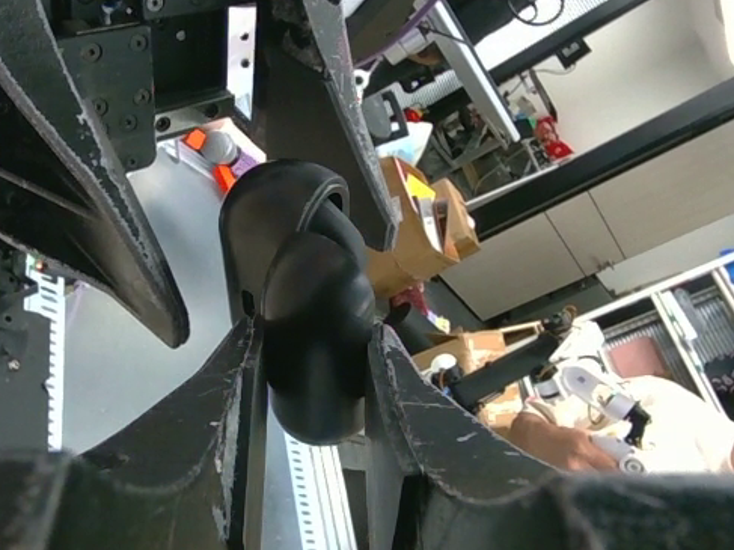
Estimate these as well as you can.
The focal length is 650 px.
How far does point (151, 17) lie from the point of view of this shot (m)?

0.187 m

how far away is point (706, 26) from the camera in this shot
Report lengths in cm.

447.7 cm

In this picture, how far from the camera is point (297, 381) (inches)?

5.2 in

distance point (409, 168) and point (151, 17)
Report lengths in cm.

336.1 cm

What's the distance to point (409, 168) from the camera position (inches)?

137.8 in

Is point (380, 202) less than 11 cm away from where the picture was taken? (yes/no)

no

